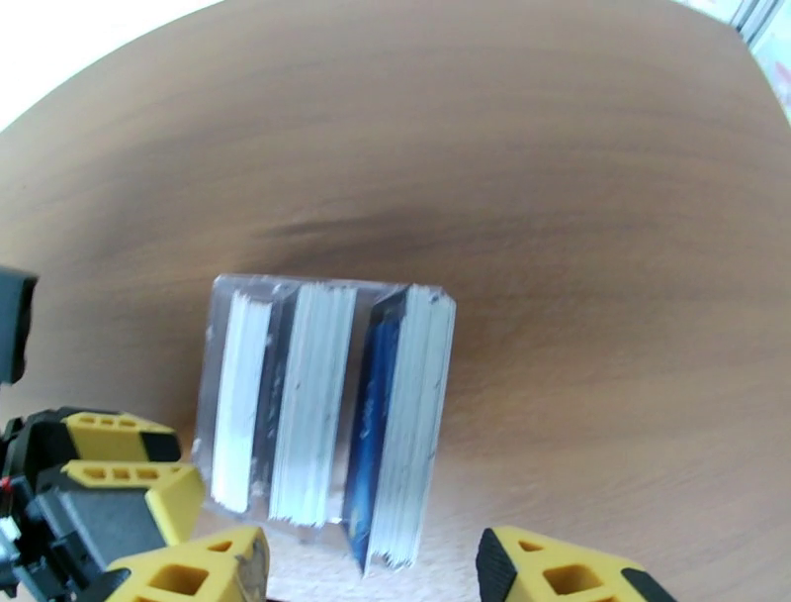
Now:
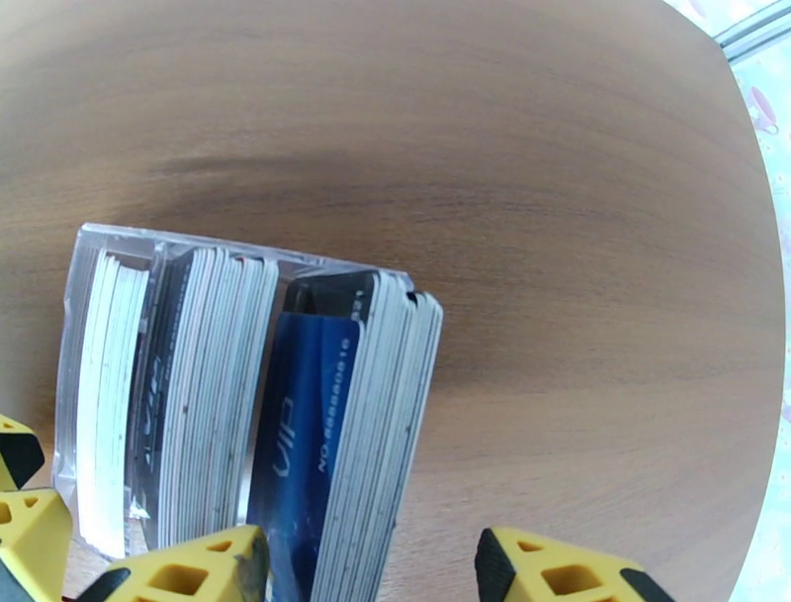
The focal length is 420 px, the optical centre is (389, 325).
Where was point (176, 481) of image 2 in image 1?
[290, 439]
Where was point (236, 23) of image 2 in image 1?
[308, 111]
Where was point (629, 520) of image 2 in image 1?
[691, 503]
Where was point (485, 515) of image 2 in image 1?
[550, 494]
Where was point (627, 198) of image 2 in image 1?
[655, 205]
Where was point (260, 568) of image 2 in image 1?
on the gripper
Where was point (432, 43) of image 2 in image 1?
[466, 103]
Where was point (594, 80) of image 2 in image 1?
[612, 103]
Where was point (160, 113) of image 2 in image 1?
[262, 190]
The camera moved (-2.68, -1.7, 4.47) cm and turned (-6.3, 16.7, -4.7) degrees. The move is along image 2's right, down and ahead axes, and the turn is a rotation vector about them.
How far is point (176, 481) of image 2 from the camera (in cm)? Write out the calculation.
Match in image 1: (290, 439)
Lens distortion: too large to triangulate
Depth ~ 8.6 cm
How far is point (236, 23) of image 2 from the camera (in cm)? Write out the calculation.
Match in image 1: (308, 111)
Lens distortion: too large to triangulate
Depth ~ 15.0 cm
